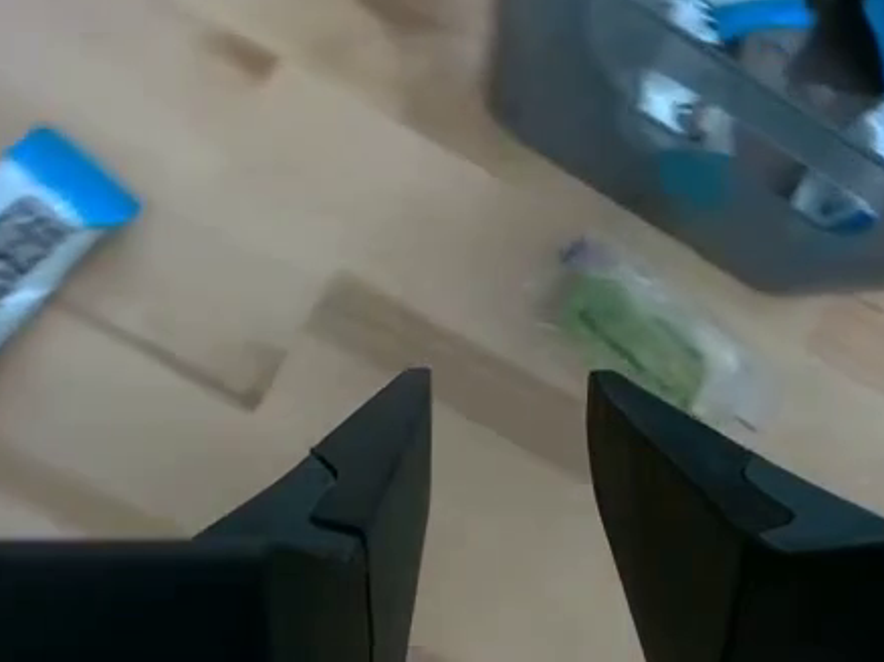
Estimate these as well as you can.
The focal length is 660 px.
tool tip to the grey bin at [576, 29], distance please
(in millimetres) 75
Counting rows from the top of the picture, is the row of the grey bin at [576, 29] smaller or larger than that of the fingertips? smaller
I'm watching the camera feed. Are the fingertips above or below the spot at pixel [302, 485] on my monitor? above
